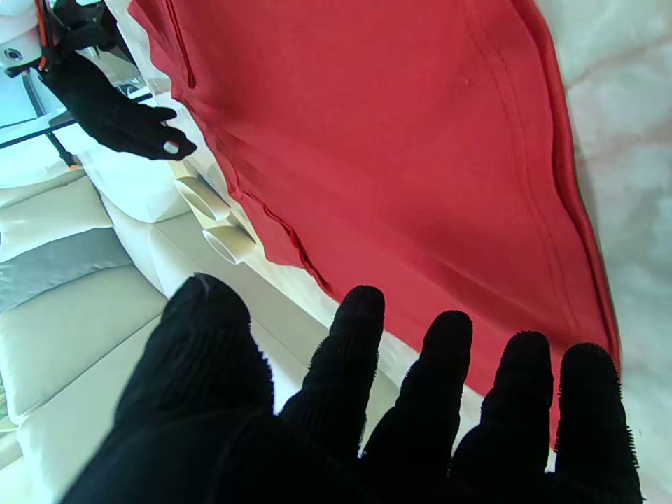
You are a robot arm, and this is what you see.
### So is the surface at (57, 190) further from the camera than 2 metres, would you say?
No.

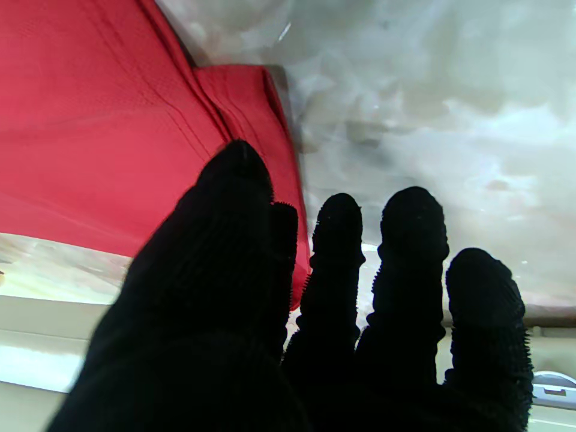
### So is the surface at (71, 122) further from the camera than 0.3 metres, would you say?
No.

